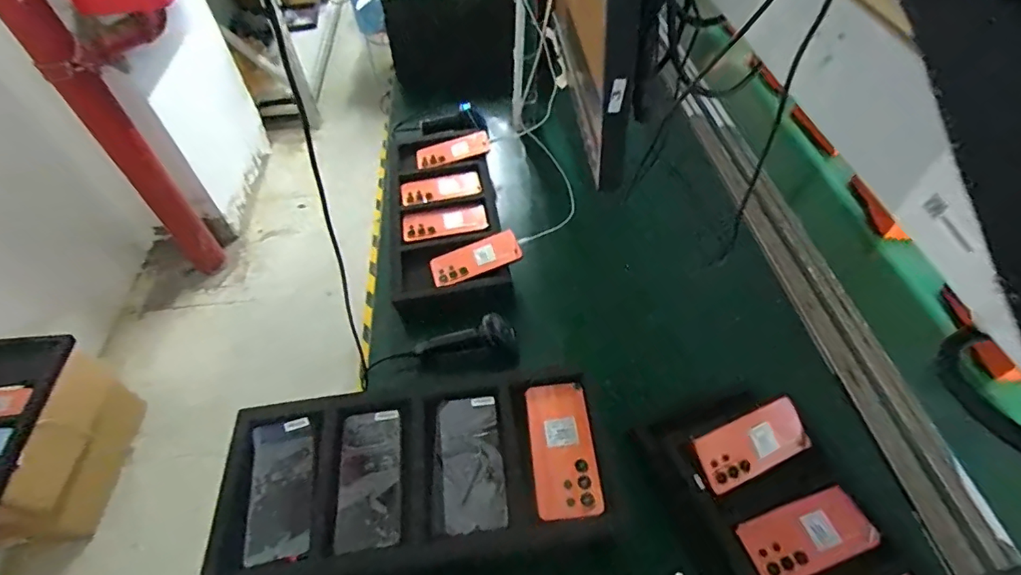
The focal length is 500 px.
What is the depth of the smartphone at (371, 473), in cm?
61.9
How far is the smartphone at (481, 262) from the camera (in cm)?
93.6
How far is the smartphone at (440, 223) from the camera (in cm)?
103.1
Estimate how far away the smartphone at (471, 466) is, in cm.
62.0
